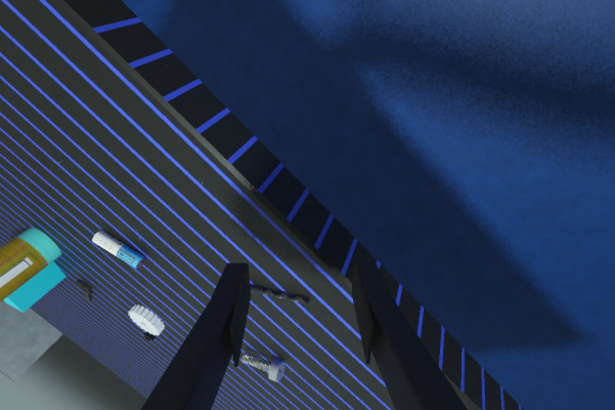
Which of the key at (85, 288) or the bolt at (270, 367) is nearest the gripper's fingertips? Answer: Nearer: the bolt
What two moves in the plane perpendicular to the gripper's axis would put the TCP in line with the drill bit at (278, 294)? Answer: About 1.4 cm left and 5.0 cm down.
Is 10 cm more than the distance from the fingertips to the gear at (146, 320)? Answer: No
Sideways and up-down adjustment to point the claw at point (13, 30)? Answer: It needs 14.7 cm left and 10.3 cm up.
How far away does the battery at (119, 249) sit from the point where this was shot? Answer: I'd say 24.9 cm.
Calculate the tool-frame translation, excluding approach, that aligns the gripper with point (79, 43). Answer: Adjust 10.3 cm left and 9.7 cm up.
